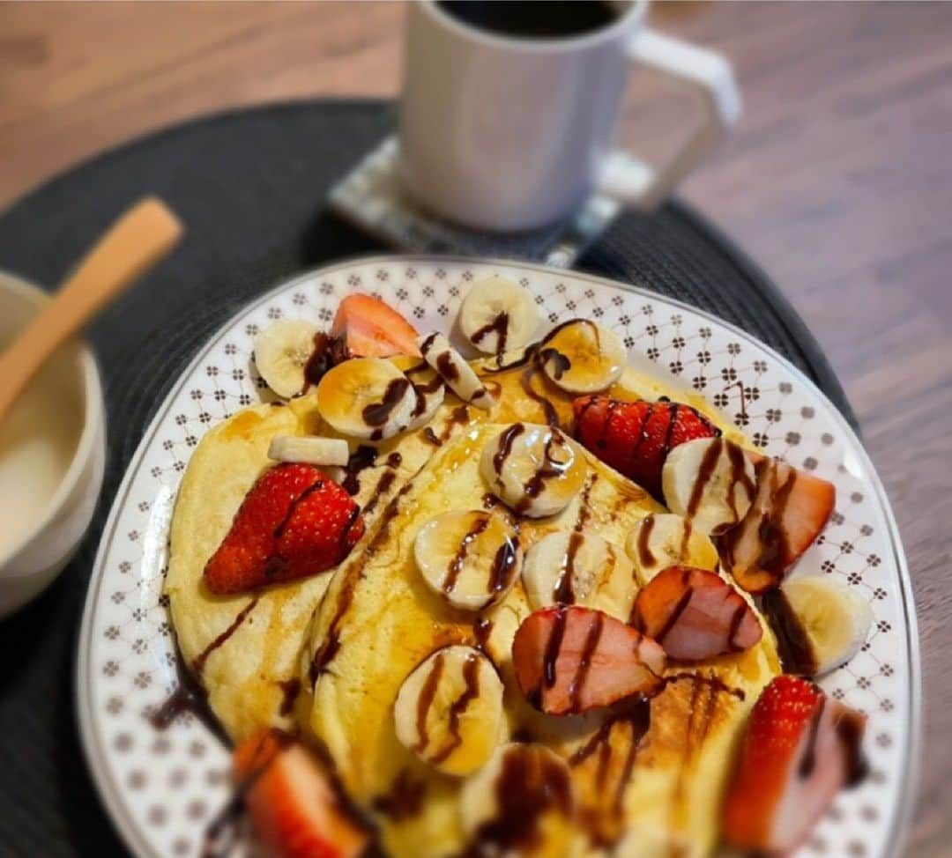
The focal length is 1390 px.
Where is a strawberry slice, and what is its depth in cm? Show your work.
Position in the image: (792, 765)
Endpoints: (751, 847), (823, 693)
Size in pixels = √((823 − 751)² + (847 − 693)²) = 170 px
True size ≈ 4.1 cm
Distance from the camera = focal length × true size ÷ size in pixels = 1390 × 4.1 ÷ 170 = 33.5 cm
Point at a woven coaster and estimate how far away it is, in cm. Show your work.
Position in the image: (433, 235)
Endpoints: (330, 195), (591, 243)
Size in pixels = √((591 − 330)² + (243 − 195)²) = 265 px
True size ≈ 9.5 cm
Distance from the camera = focal length × true size ÷ size in pixels = 1390 × 9.5 ÷ 265 = 49.8 cm
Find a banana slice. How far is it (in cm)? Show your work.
Position in the image: (451, 710)
Endpoints: (444, 772), (458, 646)
Size in pixels = √((458 − 444)² + (772 − 646)²) = 127 px
True size ≈ 3.1 cm
Distance from the camera = focal length × true size ÷ size in pixels = 1390 × 3.1 ÷ 127 = 33.9 cm
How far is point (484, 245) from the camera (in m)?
0.49
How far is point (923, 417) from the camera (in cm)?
44.5
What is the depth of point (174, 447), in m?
0.39
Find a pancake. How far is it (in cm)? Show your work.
Position in the image: (284, 615)
Endpoints: (179, 639), (635, 372)
Size in pixels = √((635 − 179)² + (639 − 372)²) = 528 px
True size ≈ 14.3 cm
Distance from the camera = focal length × true size ÷ size in pixels = 1390 × 14.3 ÷ 528 = 37.6 cm
